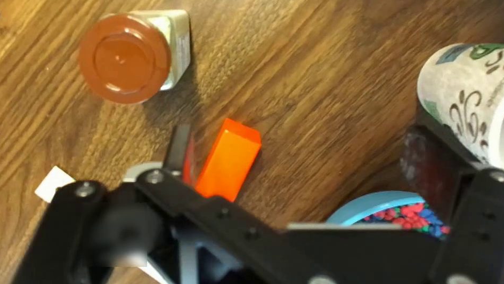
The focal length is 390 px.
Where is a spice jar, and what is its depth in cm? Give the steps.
Pixel: (133, 50)
Edges: (133, 11), (136, 103)
Span in pixels = √((136 − 133)² + (103 − 11)²) = 92 px
Actual span ≈ 4.5 cm
Depth = focal length × actual span / span in pixels = 390 × 4.5 / 92 = 19.1 cm
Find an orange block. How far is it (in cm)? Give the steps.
Pixel: (235, 148)
Edges: (210, 154), (248, 171)
Span in pixels = √((248 − 210)² + (171 − 154)²) = 42 px
Actual span ≈ 3.1 cm
Depth = focal length × actual span / span in pixels = 390 × 3.1 / 42 = 28.8 cm
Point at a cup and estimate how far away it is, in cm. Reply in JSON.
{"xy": [474, 76], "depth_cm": 22.5}
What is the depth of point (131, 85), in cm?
19.3
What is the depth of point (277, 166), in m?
0.32
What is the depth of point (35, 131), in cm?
31.6
